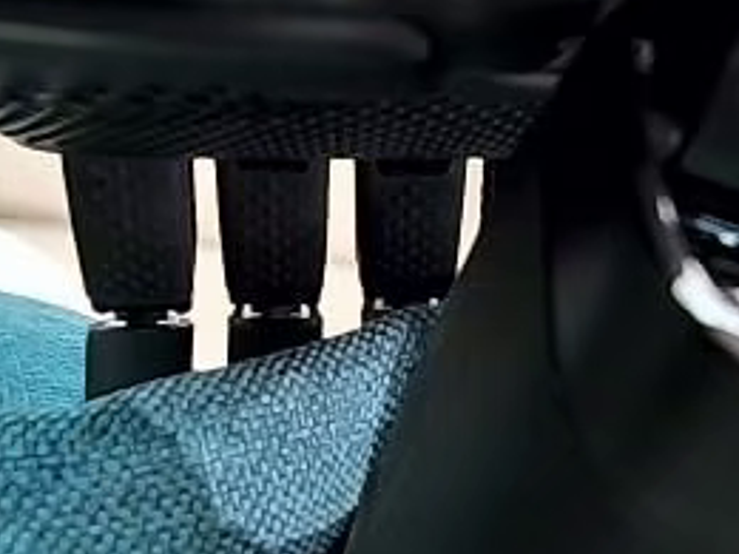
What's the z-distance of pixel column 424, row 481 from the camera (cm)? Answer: Depth: 8.7 cm.
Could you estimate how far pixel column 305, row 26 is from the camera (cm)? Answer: The depth is 7.1 cm.
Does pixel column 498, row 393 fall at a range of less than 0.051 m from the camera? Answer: no
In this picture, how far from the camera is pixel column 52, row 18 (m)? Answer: Close to 0.067 m.
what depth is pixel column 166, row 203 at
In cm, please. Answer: It's about 12.3 cm away.
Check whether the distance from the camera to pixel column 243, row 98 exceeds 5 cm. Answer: yes
